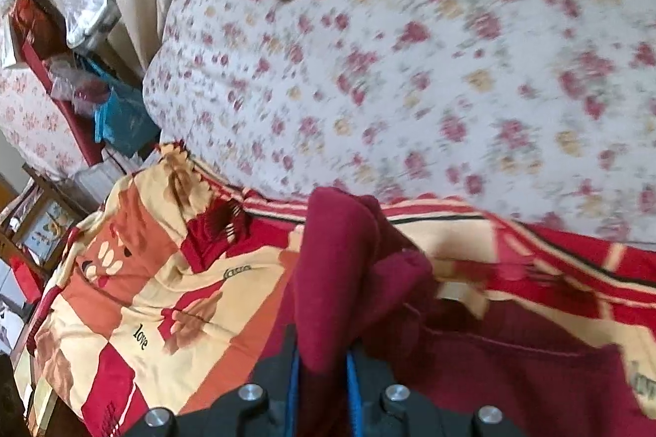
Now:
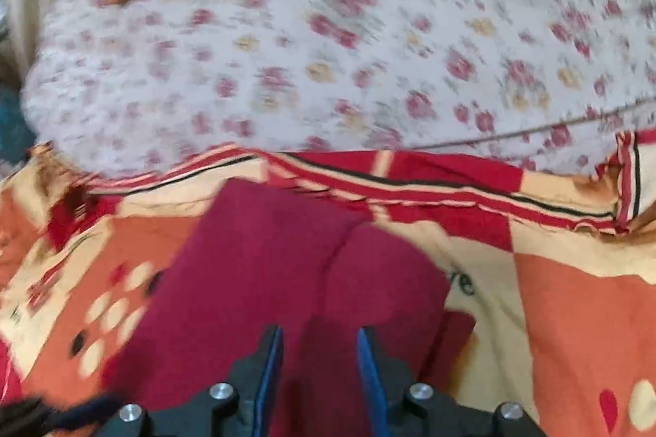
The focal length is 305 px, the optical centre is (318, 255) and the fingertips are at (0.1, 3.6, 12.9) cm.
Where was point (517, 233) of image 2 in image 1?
out of view
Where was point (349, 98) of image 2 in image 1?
[592, 178]
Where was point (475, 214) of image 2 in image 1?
out of view
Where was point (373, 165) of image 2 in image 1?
[606, 257]
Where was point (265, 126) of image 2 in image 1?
[499, 187]
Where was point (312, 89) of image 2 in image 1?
[558, 158]
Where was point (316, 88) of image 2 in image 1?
[563, 159]
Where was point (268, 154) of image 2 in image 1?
[501, 220]
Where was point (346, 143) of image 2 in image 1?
[581, 227]
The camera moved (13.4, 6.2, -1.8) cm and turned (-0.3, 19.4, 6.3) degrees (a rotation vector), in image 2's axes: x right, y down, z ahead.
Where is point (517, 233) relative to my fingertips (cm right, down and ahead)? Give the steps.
Match in image 1: out of view, so can't triangulate
Depth by eye ~ 22.9 cm
Right of the camera ~ 17.7 cm
Down from the camera ~ -1.9 cm
From the fingertips = (right, down, depth) - fingertips = (17.7, -1.9, 22.9) - (0.1, 3.6, 12.9) = (17.6, -5.5, 10.0) cm
Is that point where the fingertips would close? no
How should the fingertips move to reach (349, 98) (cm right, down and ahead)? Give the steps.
Match in image 1: (592, 178)
Lens distortion: too large to triangulate
Depth by eye ~ 27.2 cm
Right of the camera ~ 3.1 cm
Down from the camera ~ -15.6 cm
From the fingertips = (right, down, depth) - fingertips = (3.1, -15.6, 27.2) - (0.1, 3.6, 12.9) = (3.0, -19.2, 14.3) cm
Is that point where the fingertips would close? no
